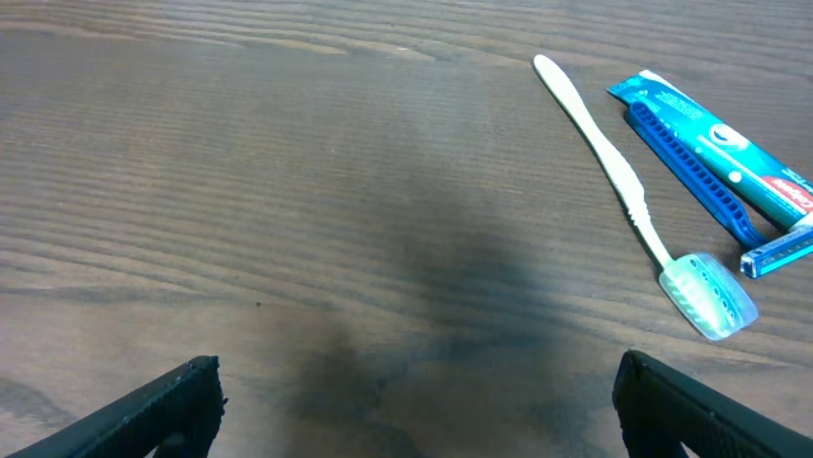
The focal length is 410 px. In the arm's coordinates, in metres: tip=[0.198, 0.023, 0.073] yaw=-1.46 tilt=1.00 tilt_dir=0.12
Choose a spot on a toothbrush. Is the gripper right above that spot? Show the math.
Toothbrush: at (709, 298)
Where the gripper would land: (407, 419)
Gap right in the picture: about 0.131 m
Gap up in the picture: about 0.047 m
Picture right, in the arm's axes = (cos(yaw), sin(yaw)) = (cos(-1.46), sin(-1.46)) = (0.111, -0.994)
Picture up, in the arm's axes = (-sin(yaw), cos(yaw)) = (0.994, 0.111)
Move = gap right * picture right + gap up * picture up = 0.131 * (0.111, -0.994) + 0.047 * (0.994, 0.111) = (0.061, -0.125) m
Goal = tip + move = (0.198, 0.023) + (0.061, -0.125) = (0.259, -0.102) m
Length of the move = sqrt(0.061^2 + (-0.125)^2) = 0.139 m
Lined up (within 0.02 m)? 0.139 >= 0.02, so no
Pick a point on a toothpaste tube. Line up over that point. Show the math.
Toothpaste tube: at (764, 180)
Where the gripper would land: (407, 419)
Gap right in the picture: about 0.177 m
Gap up in the picture: about 0.107 m
Picture right, in the arm's axes = (cos(yaw), sin(yaw)) = (cos(-1.46), sin(-1.46)) = (0.111, -0.994)
Picture up, in the arm's axes = (-sin(yaw), cos(yaw)) = (0.994, 0.111)
Move = gap right * picture right + gap up * picture up = 0.177 * (0.111, -0.994) + 0.107 * (0.994, 0.111) = (0.126, -0.164) m
Goal = tip + move = (0.198, 0.023) + (0.126, -0.164) = (0.324, -0.141) m
Length of the move = sqrt(0.126^2 + (-0.164)^2) = 0.207 m
Already lined up (within 0.02 m)? 0.207 >= 0.02, so no
